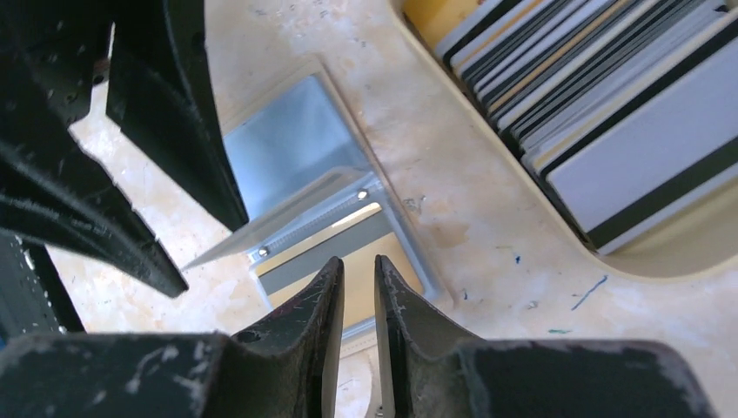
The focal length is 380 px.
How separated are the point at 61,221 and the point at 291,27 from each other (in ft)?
0.488

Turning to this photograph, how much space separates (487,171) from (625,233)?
0.067 meters

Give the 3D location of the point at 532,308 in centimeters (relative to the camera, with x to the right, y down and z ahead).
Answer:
(8.7, 5.2, 20.0)

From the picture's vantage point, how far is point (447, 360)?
0.121ft

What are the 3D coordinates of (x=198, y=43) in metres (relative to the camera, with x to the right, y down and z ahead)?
(-0.061, -0.060, 0.133)

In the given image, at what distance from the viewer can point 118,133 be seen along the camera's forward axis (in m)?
0.248

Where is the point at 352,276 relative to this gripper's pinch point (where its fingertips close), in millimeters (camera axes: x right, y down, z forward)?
(-5, 14, 53)

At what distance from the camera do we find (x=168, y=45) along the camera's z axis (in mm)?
125

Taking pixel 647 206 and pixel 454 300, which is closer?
pixel 647 206

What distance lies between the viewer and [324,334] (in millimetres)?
78

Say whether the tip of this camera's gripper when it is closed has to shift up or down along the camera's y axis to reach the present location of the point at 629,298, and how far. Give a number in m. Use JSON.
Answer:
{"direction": "down", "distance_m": 0.023}

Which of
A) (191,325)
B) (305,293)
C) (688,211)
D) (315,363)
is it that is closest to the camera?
(315,363)

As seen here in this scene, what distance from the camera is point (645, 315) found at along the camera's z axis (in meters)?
0.187

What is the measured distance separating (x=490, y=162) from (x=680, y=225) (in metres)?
0.090

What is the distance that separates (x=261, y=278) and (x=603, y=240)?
17.7 cm

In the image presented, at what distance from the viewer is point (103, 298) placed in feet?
0.890

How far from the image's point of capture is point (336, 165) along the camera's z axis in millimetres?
205

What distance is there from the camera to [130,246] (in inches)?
4.95

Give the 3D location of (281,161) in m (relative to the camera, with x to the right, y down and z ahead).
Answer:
(-0.049, -0.028, 0.210)

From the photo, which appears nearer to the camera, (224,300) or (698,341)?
(698,341)

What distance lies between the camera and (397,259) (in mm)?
195

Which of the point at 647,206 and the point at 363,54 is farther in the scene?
the point at 363,54

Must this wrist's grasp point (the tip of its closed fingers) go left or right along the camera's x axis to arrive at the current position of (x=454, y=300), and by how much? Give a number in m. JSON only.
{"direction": "right", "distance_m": 0.051}

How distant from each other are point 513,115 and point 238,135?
5.75 inches

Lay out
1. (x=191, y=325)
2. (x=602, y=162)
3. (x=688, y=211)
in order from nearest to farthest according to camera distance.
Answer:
(x=602, y=162), (x=688, y=211), (x=191, y=325)

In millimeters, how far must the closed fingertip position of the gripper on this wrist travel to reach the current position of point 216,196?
69

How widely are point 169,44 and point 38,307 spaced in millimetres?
279
